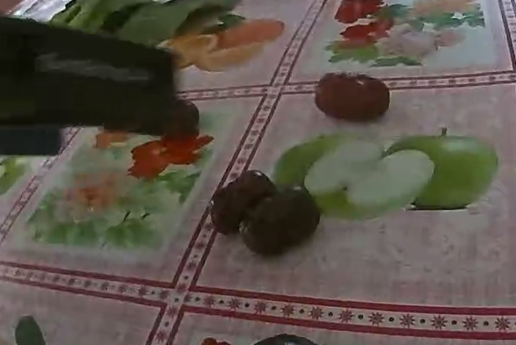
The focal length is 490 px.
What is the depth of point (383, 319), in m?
0.139
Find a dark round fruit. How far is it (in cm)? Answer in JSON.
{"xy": [232, 200], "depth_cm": 16.8}
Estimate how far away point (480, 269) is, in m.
0.138
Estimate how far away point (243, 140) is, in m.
0.214
